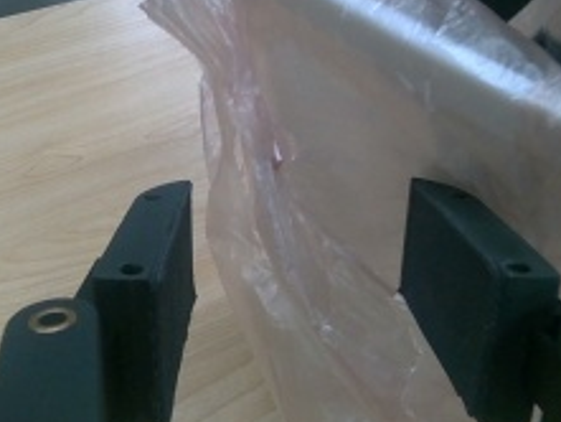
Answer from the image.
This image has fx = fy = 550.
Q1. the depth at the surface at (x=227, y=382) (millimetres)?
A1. 211

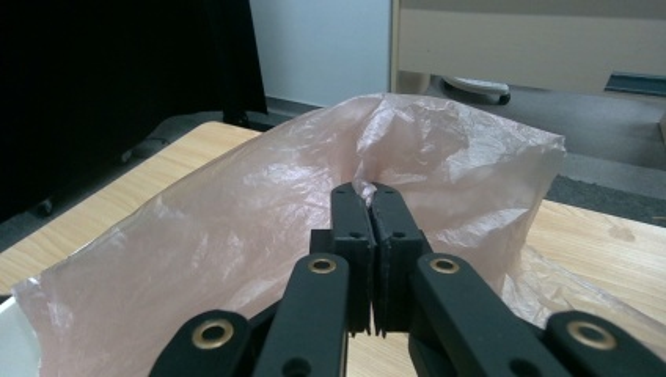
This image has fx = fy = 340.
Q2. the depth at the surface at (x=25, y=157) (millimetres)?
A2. 1275

